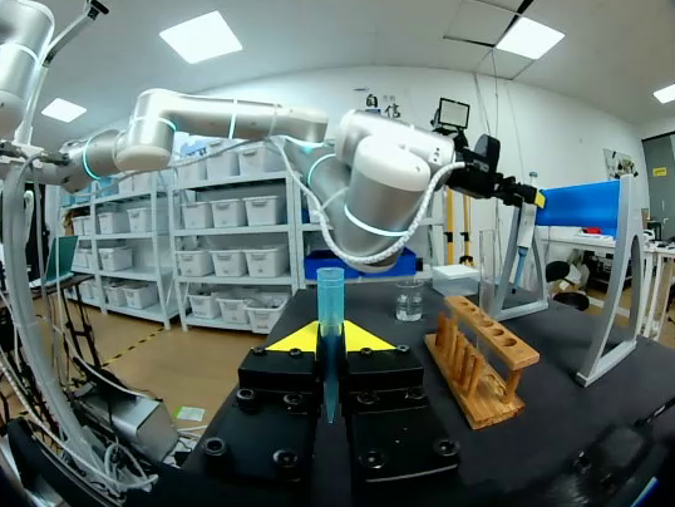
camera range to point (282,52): 197cm.
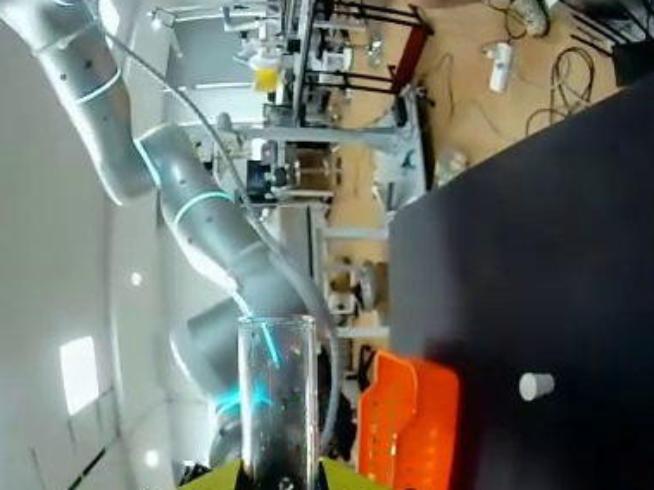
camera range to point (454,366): 42cm.
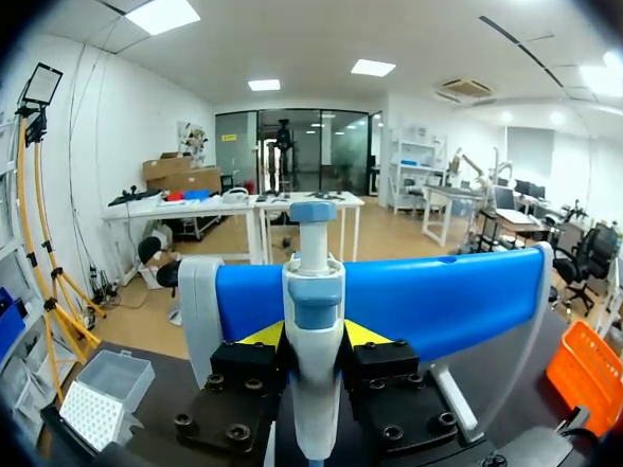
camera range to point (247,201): 161cm.
